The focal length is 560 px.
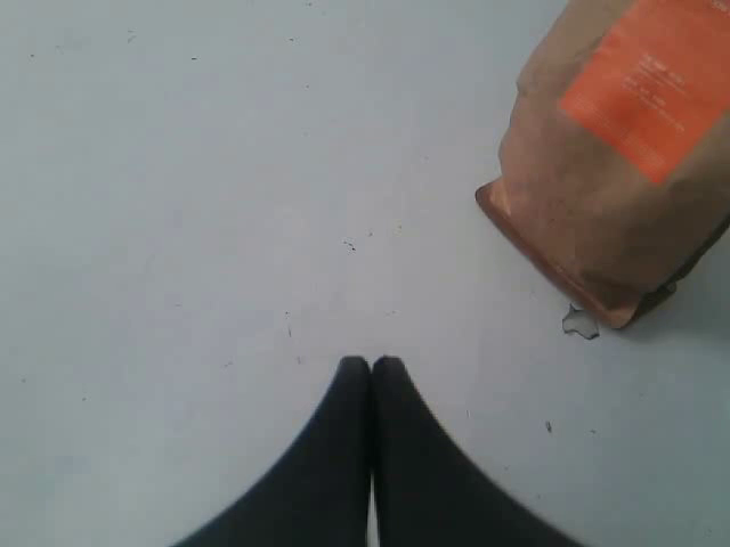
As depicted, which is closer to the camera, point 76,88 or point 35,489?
point 35,489

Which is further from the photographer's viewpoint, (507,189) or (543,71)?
(507,189)

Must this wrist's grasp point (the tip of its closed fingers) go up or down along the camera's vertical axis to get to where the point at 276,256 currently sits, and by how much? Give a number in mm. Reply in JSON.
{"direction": "up", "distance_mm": 27}

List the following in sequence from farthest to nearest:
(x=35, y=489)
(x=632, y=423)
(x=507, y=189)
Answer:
(x=507, y=189), (x=632, y=423), (x=35, y=489)

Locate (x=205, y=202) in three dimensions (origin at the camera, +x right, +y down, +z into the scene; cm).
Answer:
(-9.8, -2.9, 35.1)

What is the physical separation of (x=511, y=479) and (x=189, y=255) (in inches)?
8.18

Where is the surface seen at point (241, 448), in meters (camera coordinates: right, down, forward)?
(-0.057, 0.093, 0.262)

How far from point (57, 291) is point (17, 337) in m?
0.030

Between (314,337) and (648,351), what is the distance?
0.610ft

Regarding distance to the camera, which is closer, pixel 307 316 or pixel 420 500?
pixel 420 500

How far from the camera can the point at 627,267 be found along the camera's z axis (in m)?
0.291

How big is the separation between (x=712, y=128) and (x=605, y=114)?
4.7cm

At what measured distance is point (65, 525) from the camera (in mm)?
237

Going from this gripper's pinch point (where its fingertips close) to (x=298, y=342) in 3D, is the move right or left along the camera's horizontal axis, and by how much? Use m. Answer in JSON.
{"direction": "left", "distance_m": 0.036}

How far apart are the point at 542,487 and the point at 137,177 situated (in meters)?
0.291

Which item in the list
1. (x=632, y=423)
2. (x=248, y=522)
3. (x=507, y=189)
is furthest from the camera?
(x=507, y=189)

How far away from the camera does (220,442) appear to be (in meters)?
0.263

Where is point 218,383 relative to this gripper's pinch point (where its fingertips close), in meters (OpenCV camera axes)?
(-0.074, 0.035, 0.160)

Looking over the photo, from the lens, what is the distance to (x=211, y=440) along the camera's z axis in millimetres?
263

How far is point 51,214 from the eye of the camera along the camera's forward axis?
33.4 centimetres

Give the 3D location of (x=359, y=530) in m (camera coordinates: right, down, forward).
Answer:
(0.000, 0.032, 0.063)

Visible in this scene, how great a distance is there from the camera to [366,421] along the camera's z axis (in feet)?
0.297

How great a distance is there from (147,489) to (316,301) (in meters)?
0.121

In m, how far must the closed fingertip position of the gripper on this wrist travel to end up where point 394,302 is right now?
0.199

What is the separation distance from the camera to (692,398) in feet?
0.988

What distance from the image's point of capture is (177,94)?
41.2 cm

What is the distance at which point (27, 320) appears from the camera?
0.291 meters
